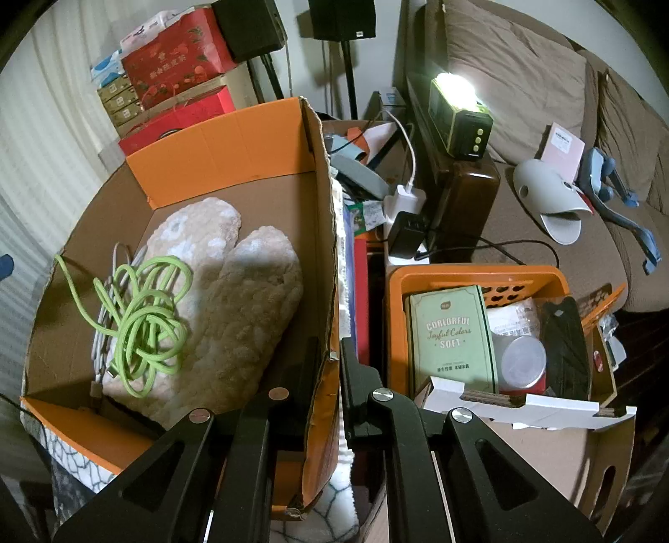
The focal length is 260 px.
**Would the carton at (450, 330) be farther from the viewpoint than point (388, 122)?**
No

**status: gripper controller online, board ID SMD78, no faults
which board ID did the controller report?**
SMD78

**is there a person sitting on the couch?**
No, nobody's on it.

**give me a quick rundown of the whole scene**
A black two-part gripper is over a cluttered indoor area, with an open cardboard box holding fluffy cream items and a coiled cable on the left. On the right there's a plastic basket of small goods, with a sofa behind it holding cushions and a few loose items. Black speakers on stands and a stack of gift boxes sit at the back.

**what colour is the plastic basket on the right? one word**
Orange

